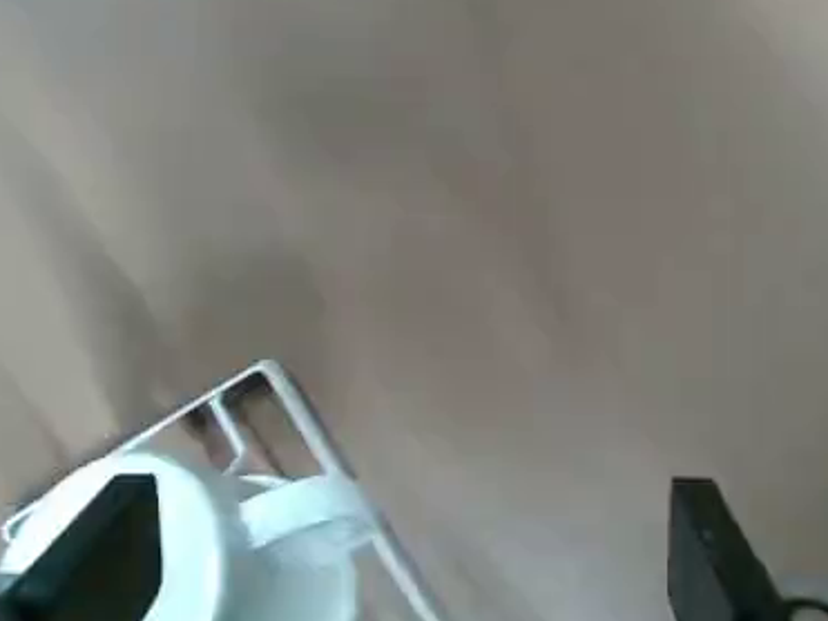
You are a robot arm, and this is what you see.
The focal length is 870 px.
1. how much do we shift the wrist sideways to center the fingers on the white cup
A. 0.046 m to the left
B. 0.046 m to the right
A.
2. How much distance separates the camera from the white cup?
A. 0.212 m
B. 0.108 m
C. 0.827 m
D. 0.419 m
A.
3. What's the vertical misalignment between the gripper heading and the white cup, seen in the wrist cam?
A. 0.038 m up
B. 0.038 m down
B.
